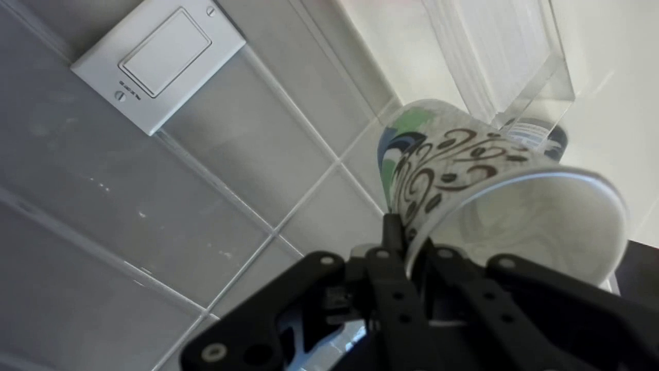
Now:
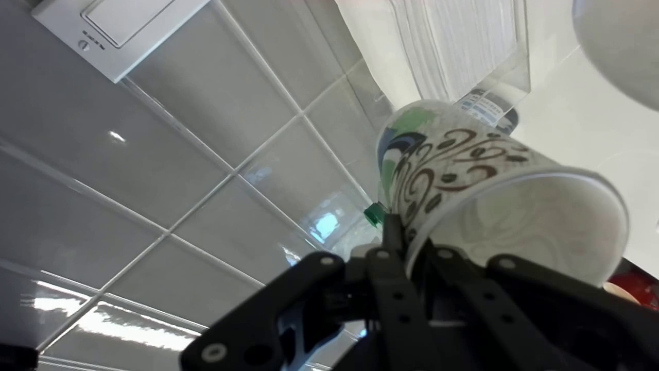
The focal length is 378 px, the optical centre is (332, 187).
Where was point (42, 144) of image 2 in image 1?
[72, 207]
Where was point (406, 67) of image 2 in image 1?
[446, 75]
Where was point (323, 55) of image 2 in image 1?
[353, 98]
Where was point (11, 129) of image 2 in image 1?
[41, 192]
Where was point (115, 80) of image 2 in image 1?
[150, 133]
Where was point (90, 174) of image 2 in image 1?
[121, 242]
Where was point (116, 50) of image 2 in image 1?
[151, 99]
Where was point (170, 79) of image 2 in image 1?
[205, 129]
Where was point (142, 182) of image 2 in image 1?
[178, 248]
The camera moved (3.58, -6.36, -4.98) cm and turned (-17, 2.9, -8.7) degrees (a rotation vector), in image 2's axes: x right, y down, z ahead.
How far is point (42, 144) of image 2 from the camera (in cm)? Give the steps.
Same point in image 1: (72, 207)
Lens distortion: small
With the camera's turn undone = (72, 207) rotated by (17, -2.9, 8.7) degrees = (39, 46)
Parallax in y = 46 - 144 = -98 px
Pixels from centre = 46 - 187 = -141 px
Depth = (focal length · move down - pixels from centre · move ahead) / parallax = (378 · (-6.36) - (-141) · (-4.98)) / (-98) = (-2404.08 - 702.18) / (-98) = -3106.26 / (-98) = 31.7 cm
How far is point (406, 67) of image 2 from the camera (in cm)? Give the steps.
Same point in image 1: (446, 75)
Lens distortion: small
With the camera's turn undone = (446, 75) rotated by (17, -2.9, 8.7) degrees = (466, -39)
Parallax in y = -39 - 67 = -106 px
Pixels from centre = -39 - 187 = -226 px
Depth = (focal length · move down - pixels from centre · move ahead) / parallax = (378 · (-6.36) - (-226) · (-4.98)) / (-106) = (-2404.08 - 1125.48) / (-106) = -3529.56 / (-106) = 33.3 cm
